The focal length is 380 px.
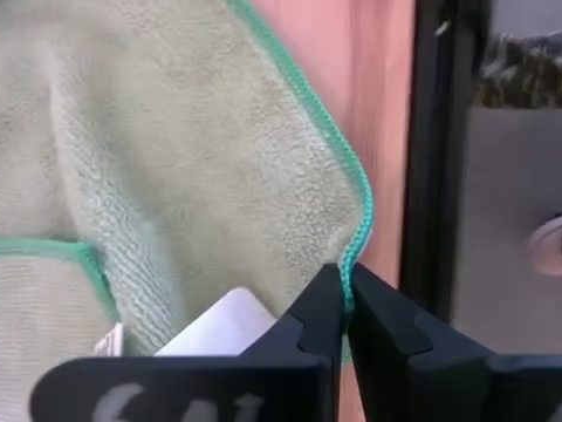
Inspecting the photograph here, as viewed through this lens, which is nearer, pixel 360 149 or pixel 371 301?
pixel 371 301

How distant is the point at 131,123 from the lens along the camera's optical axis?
0.476 feet

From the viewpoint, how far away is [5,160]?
0.487ft

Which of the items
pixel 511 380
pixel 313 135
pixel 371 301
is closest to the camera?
pixel 511 380

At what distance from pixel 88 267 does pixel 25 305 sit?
0.029 metres

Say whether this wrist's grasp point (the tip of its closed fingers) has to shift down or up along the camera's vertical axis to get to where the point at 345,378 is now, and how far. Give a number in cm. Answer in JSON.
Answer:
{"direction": "down", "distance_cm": 4.2}

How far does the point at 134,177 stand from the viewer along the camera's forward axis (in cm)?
14.3

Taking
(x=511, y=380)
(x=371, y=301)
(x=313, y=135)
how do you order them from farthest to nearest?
(x=313, y=135)
(x=371, y=301)
(x=511, y=380)

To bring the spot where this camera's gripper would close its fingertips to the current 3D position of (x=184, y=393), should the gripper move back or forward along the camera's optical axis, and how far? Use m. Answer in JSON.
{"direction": "back", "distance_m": 0.072}

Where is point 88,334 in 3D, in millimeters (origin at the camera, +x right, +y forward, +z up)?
(-71, 144, -46)

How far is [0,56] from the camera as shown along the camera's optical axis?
0.150 metres

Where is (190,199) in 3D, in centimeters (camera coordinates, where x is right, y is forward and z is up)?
(-3.3, 14.3, 0.4)

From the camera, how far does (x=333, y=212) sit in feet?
0.430

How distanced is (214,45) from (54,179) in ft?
0.257

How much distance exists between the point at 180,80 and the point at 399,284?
0.367 ft

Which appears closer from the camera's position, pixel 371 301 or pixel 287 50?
pixel 371 301

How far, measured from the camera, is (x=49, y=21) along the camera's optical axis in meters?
0.147

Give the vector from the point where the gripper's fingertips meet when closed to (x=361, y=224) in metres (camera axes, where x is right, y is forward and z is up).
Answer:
(0.011, 0.021, 0.016)

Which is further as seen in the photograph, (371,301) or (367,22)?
(367,22)

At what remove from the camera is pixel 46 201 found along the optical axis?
0.148 metres

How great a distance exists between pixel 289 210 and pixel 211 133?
0.041m

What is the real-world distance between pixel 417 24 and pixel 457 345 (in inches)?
4.76

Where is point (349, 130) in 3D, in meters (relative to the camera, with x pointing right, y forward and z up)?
(0.025, 0.138, 0.029)

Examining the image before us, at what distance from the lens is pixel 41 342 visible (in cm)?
14.5

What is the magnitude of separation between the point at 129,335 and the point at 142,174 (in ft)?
0.191

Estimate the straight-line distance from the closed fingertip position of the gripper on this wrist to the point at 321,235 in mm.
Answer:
26

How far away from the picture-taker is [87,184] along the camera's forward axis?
0.463ft
